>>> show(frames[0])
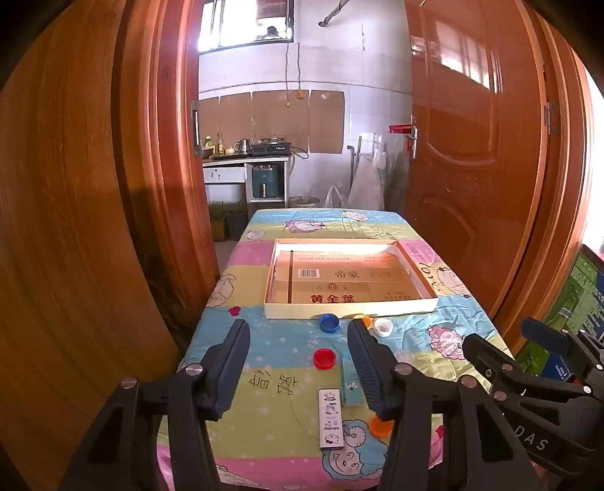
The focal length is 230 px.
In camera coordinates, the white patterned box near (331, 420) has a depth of 21.4 cm.
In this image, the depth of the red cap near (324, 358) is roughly 29.7 cm.
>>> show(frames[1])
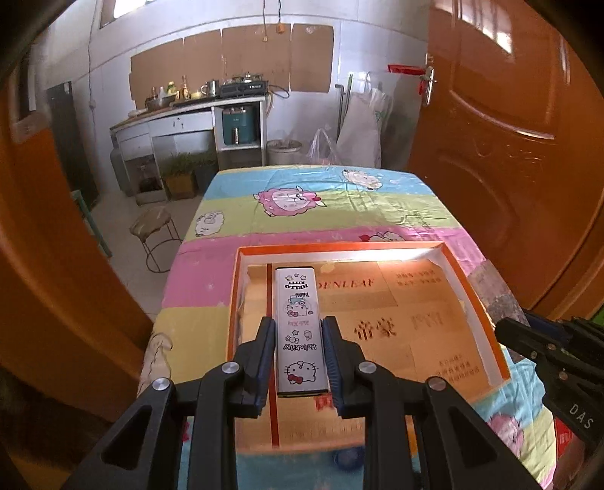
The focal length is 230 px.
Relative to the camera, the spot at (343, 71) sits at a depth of 142.0 cm.
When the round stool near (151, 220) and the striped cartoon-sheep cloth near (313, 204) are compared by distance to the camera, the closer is the striped cartoon-sheep cloth.
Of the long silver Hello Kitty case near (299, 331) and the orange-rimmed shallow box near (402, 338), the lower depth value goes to the long silver Hello Kitty case.
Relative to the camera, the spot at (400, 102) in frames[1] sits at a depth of 119.3 cm.
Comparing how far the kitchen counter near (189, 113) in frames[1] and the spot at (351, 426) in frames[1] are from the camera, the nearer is the spot at (351, 426) in frames[1].
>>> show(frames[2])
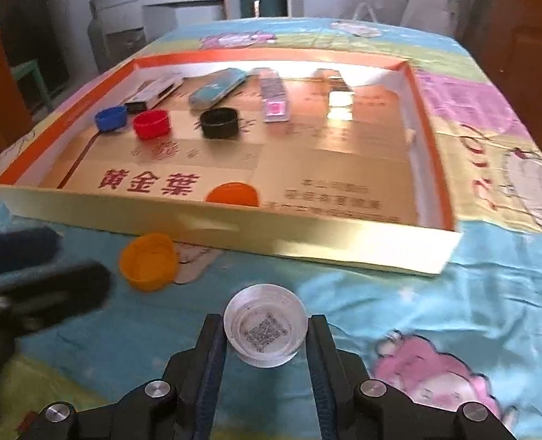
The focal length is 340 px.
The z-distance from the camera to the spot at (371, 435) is 6.5 cm.
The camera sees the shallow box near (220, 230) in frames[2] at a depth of 16.3 cm.
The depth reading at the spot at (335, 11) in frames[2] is 171.7 cm.
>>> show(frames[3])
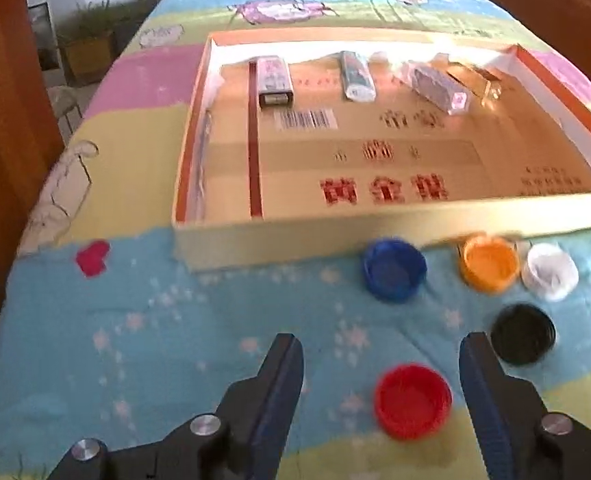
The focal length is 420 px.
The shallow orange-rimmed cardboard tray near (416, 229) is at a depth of 20.0 cm.
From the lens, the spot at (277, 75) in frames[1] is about 141.0 cm away.
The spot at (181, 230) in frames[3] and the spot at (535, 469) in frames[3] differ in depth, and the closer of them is the spot at (535, 469) in frames[3].
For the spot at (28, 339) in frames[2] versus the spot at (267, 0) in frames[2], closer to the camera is the spot at (28, 339) in frames[2].
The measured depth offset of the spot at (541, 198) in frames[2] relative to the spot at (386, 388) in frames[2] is 11.7 cm.
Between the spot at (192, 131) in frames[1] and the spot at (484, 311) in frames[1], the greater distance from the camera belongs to the spot at (192, 131) in frames[1].
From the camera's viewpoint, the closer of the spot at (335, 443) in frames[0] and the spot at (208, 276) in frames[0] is the spot at (335, 443) in frames[0].
